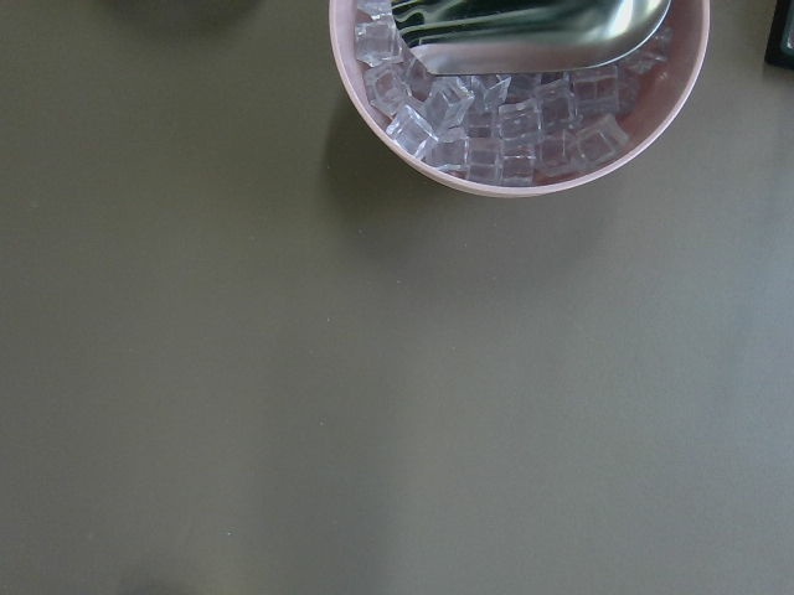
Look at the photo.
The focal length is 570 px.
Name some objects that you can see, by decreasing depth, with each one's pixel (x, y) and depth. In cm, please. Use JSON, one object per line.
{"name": "clear plastic ice cube", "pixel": [475, 124], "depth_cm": 33.9}
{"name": "clear plastic ice cube", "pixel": [450, 153], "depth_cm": 33.9}
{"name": "clear plastic ice cube", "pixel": [484, 155], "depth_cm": 33.9}
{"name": "clear plastic ice cube", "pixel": [386, 87], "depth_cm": 33.8}
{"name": "clear plastic ice cube", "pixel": [520, 124], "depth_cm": 33.7}
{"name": "clear plastic ice cube", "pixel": [419, 81], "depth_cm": 33.7}
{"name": "clear plastic ice cube", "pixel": [517, 169], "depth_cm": 33.6}
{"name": "clear plastic ice cube", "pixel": [448, 101], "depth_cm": 33.6}
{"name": "clear plastic ice cube", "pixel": [521, 87], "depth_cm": 33.5}
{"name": "clear plastic ice cube", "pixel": [489, 92], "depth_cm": 33.5}
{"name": "clear plastic ice cube", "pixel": [379, 41], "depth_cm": 33.5}
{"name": "clear plastic ice cube", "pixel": [555, 99], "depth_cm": 33.4}
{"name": "clear plastic ice cube", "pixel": [408, 128], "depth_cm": 33.3}
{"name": "clear plastic ice cube", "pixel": [555, 158], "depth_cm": 33.0}
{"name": "clear plastic ice cube", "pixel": [596, 91], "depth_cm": 32.7}
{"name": "clear plastic ice cube", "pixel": [599, 143], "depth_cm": 32.1}
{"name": "pink bowl", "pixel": [665, 91], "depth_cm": 31.4}
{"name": "metal scoop", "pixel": [447, 36], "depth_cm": 31.2}

